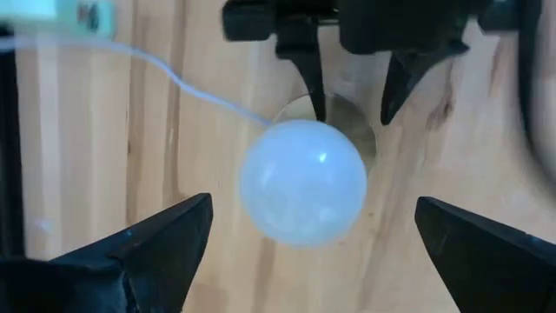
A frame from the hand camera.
What vertical direction in the picture is the pale green switch at [78, 17] from the bulb at [292, 211], up or down?
up
Tell me: which way should the gripper move sideways to line up with the pale green switch at [78, 17], left or right?
left
Does the bulb at [292, 211] have to move farther from or closer to the camera to get to the pale green switch at [78, 17]?
farther
For a robot that picked up the pale green switch at [78, 17], which way would it carry it to reach the bulb at [292, 211], left or right in the frame?
right
